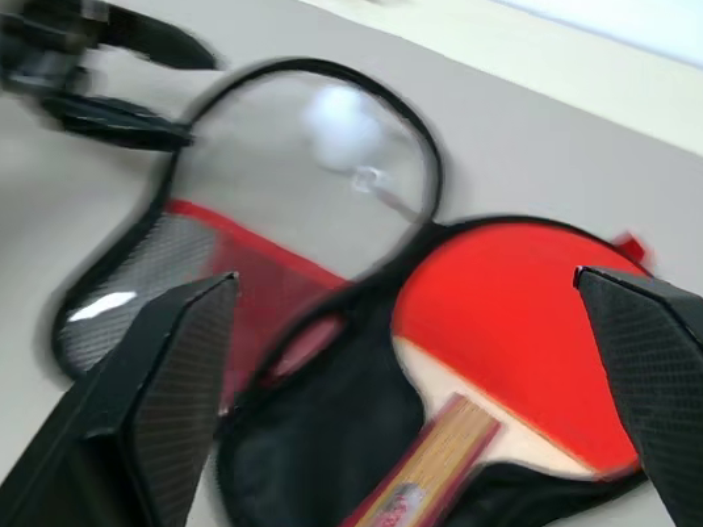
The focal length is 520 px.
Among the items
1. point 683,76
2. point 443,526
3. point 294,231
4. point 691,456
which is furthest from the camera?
point 683,76

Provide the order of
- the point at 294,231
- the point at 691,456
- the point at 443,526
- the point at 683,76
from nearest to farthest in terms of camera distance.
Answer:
the point at 691,456 < the point at 443,526 < the point at 294,231 < the point at 683,76

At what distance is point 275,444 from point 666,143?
419 mm

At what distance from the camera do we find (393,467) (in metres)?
0.232

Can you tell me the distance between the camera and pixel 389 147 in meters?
0.396

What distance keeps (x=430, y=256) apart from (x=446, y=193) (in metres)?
0.074

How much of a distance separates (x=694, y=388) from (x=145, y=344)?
0.246 ft

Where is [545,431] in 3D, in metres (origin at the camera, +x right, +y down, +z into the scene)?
(0.093, 0.081, 0.250)

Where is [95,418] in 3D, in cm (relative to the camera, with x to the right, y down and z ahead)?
(-3.0, 1.8, 6.1)

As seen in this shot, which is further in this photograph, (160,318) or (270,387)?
(270,387)

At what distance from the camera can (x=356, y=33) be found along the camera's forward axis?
545mm

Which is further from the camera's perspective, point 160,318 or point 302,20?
point 302,20

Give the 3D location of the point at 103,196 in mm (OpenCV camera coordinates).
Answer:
(-169, -46, 349)

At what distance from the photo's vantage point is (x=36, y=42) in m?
0.266

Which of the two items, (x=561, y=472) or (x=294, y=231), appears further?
(x=294, y=231)

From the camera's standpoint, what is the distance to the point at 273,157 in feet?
1.253

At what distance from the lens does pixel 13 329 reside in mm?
281

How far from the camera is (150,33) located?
301mm

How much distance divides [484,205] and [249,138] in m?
0.182

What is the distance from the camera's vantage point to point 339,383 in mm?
259

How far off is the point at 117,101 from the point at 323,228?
0.143 meters

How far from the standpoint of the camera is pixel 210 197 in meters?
0.352
